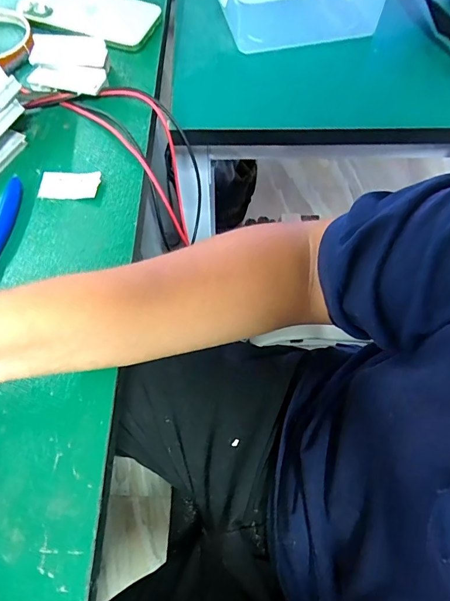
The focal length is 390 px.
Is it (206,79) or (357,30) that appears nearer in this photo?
(206,79)

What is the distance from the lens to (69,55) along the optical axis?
1.391ft

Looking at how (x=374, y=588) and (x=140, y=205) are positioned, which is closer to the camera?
(x=374, y=588)

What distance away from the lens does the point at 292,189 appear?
1.331m

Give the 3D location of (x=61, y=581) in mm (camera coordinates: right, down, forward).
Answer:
(-99, 169, 216)

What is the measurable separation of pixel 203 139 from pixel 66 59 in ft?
0.499

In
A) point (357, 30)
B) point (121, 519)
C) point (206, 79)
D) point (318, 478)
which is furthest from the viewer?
point (121, 519)

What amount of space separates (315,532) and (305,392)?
151 mm

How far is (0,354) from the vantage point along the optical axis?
21.4 cm

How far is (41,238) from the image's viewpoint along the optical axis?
34.1 centimetres

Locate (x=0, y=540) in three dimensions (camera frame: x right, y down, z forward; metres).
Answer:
(-0.140, 0.151, 0.228)

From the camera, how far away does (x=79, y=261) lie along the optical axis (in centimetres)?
33.1

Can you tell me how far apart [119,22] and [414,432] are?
50.5cm

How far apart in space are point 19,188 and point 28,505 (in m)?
0.263

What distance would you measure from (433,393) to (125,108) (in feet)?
1.223

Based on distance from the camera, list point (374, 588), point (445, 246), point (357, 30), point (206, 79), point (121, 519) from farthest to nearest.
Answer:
point (121, 519)
point (357, 30)
point (206, 79)
point (374, 588)
point (445, 246)

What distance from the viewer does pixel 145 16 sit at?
1.528 ft

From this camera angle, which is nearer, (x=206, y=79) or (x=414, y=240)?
(x=414, y=240)

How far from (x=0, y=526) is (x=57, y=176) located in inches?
11.31

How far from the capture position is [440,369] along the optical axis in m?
0.236

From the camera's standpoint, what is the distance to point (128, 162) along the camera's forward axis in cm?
37.4

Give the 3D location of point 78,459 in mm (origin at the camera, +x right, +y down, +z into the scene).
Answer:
(-98, 108, 251)

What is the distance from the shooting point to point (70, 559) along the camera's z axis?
0.222m
